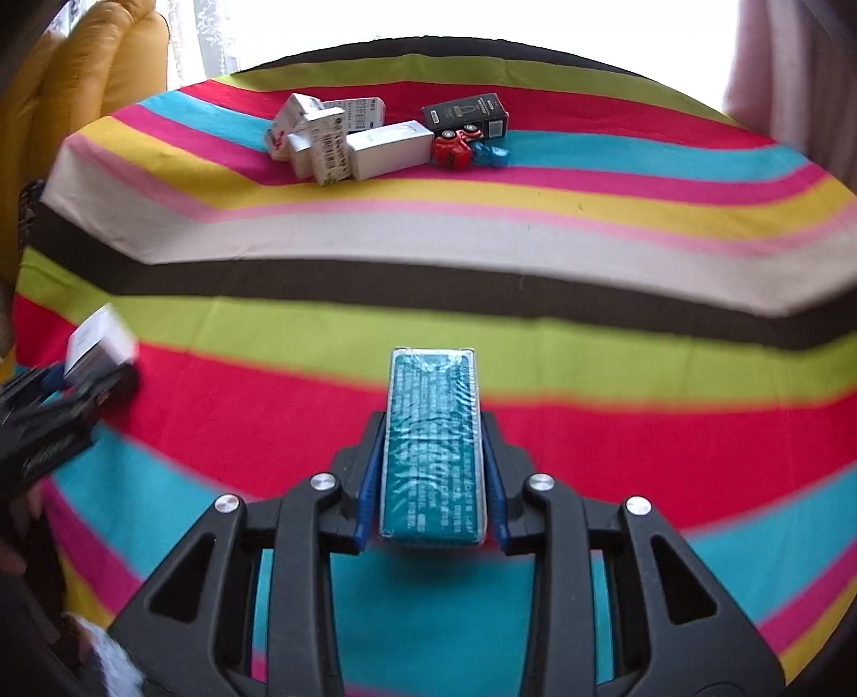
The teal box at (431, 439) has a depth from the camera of 10 cm.
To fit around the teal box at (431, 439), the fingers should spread 3 cm.
